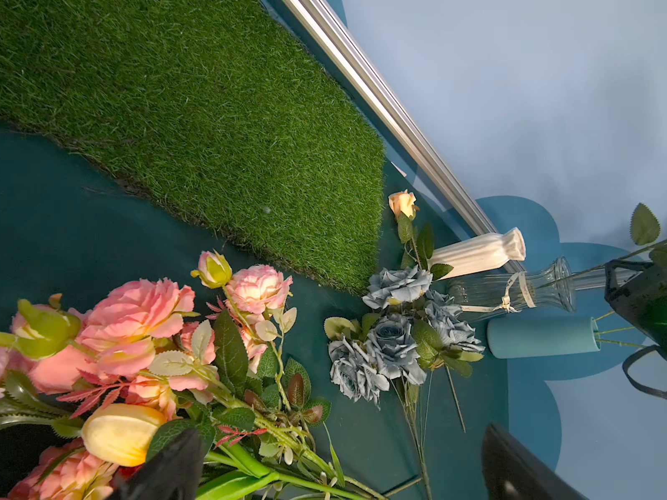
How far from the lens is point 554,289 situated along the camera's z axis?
474mm

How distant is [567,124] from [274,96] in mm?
465

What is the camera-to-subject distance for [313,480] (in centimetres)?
28.7

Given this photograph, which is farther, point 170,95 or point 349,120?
point 349,120

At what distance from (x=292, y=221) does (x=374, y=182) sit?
19.7cm

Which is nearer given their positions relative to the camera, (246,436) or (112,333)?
(112,333)

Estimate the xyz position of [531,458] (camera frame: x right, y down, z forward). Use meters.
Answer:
(0.052, 0.051, 0.068)

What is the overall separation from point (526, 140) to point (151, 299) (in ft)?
1.944

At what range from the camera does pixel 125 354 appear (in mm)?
175

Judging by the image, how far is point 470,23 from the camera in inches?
15.23

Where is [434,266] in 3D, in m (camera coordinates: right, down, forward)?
(0.188, 0.032, 0.510)

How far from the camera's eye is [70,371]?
0.556 ft

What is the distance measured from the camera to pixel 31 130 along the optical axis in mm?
231

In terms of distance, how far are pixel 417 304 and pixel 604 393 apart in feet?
2.057

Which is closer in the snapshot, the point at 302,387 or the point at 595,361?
the point at 302,387

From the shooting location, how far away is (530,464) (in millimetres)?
66

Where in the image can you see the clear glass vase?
(515,291)

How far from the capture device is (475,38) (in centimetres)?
39.9
